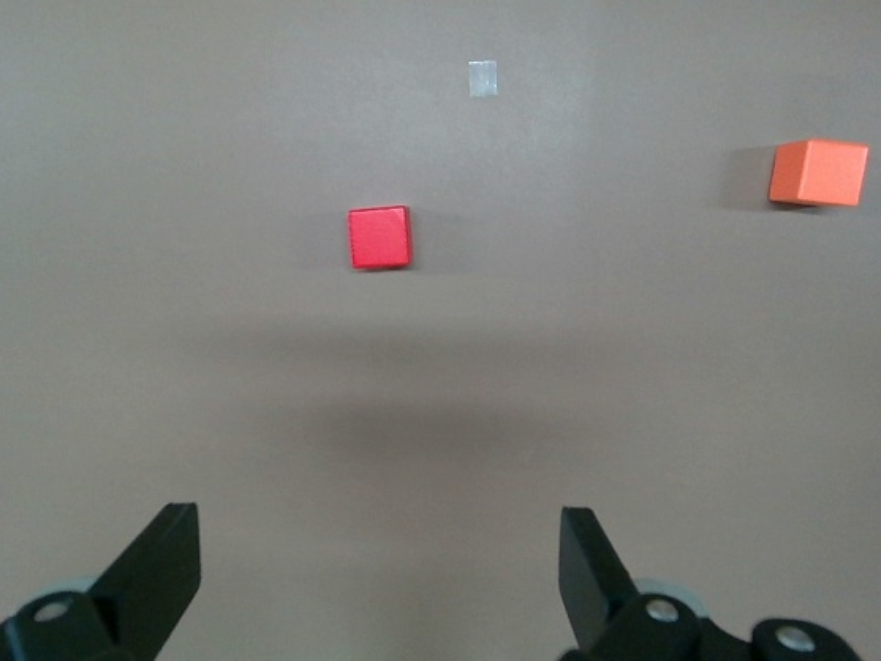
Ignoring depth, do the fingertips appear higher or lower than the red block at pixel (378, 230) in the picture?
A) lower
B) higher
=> A
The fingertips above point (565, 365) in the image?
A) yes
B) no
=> B
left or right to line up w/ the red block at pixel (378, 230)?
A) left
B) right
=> A
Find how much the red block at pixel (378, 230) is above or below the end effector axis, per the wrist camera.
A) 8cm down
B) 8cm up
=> B
